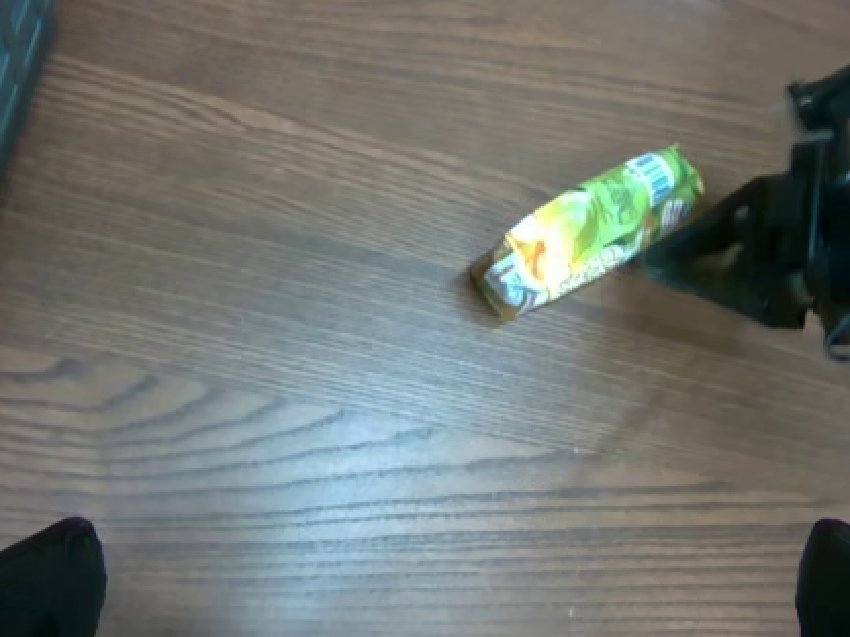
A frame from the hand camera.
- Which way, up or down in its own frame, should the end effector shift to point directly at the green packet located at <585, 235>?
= down
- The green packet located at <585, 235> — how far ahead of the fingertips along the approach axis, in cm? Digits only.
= 26.7
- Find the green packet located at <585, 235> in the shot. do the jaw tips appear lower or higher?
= Lower.
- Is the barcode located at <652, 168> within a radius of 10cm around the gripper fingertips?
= No.
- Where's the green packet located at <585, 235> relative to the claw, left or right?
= right
